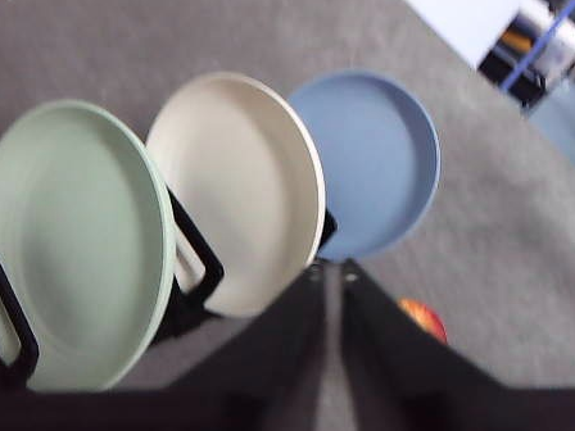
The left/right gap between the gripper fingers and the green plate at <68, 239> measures 19 cm to the left.
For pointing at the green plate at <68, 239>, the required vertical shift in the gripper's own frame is down.
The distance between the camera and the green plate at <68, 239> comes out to 42 cm.
